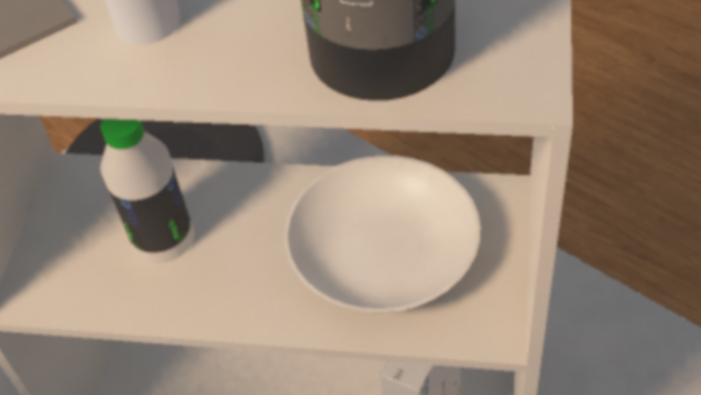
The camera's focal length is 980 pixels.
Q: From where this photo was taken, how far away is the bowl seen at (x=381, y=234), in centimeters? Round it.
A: 83 cm
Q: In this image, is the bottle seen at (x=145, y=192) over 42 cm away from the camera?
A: yep
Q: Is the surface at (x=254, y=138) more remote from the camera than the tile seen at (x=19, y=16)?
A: yep
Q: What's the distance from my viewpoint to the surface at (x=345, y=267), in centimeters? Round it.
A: 81 cm
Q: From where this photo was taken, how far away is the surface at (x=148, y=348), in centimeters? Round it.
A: 109 cm
